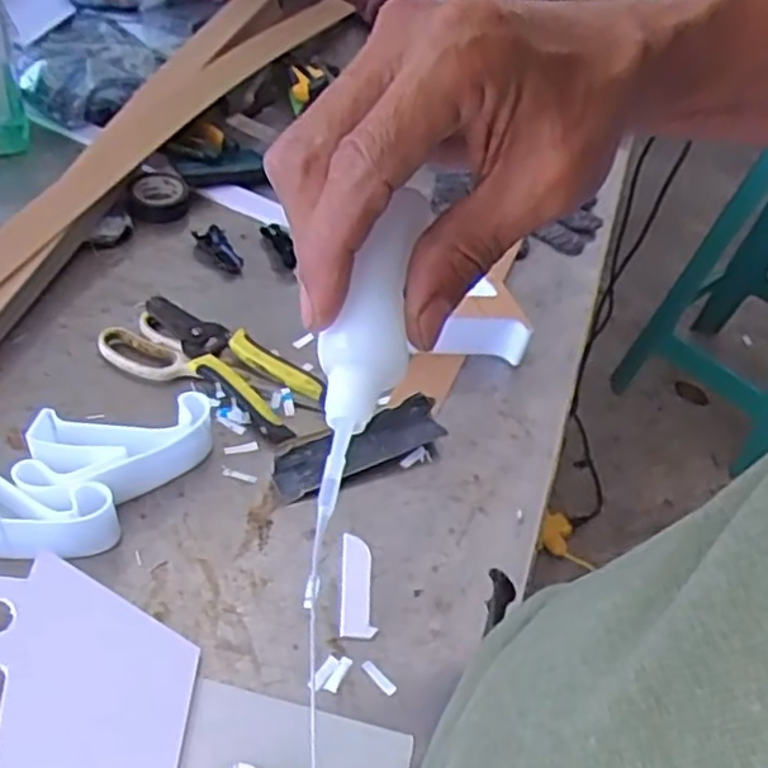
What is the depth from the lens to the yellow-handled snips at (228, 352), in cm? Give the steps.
Opposite edges: (145, 301), (296, 437)
True span parallel to the image plane ≈ 16.0 cm
Span in pixels = √((296 − 145)² + (437 − 301)²) = 203 px
Focal length ≈ 800 px
Distance from the camera = focal length × true span / span in pixels = 800 × 16.0 / 203 = 63.1 cm
